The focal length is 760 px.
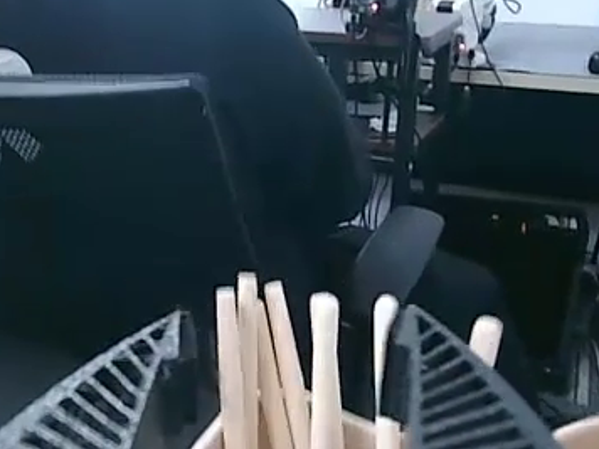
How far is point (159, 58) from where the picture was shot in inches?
17.74

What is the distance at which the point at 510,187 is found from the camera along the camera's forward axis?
1074 millimetres

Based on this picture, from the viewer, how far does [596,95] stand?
0.97 metres

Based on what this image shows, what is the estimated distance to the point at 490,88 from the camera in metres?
0.95

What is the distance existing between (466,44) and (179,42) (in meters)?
0.56

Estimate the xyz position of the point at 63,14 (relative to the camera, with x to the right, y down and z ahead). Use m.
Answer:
(-0.135, -0.120, 0.427)

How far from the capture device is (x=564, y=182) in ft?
3.44

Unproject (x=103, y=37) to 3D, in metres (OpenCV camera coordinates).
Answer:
(-0.114, -0.109, 0.435)

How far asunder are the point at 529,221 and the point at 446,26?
12.27 inches

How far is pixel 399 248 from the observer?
0.65 m

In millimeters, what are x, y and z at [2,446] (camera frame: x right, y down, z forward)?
(-35, 26, 90)

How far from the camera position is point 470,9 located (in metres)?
0.93

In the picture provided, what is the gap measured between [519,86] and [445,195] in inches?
7.62

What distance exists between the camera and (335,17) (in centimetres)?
95.3

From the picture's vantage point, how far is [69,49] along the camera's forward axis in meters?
0.43
